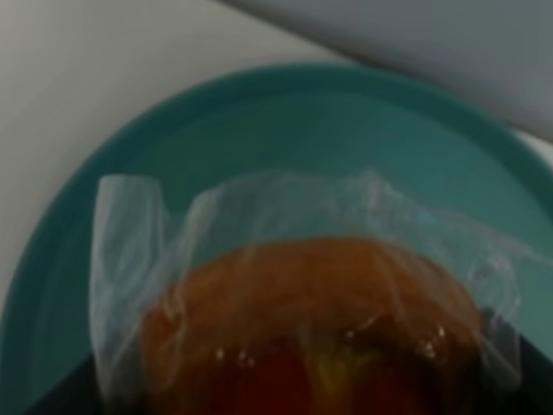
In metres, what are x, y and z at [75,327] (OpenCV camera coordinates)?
(-0.078, 0.046, 0.258)

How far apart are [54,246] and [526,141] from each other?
201 millimetres

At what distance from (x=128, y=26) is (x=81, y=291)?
0.11 meters

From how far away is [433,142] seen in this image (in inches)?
10.57

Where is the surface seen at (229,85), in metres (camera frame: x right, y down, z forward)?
(-0.020, -0.050, 0.270)

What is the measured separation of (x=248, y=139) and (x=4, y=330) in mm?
119

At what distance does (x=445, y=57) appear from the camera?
0.927 feet

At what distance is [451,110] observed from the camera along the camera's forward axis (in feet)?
0.87

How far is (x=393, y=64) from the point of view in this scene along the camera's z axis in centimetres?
29.8

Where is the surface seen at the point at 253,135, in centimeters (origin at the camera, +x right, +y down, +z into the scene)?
(-1.0, -3.0, 27.2)

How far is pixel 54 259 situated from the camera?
260 mm

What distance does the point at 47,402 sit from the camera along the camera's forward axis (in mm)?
99

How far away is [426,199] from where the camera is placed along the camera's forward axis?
0.869 ft

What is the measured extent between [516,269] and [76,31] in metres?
0.21

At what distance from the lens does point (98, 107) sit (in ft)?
0.92

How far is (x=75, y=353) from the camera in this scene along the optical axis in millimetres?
254

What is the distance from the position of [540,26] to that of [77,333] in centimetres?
21.7

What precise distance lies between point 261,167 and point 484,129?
0.09m
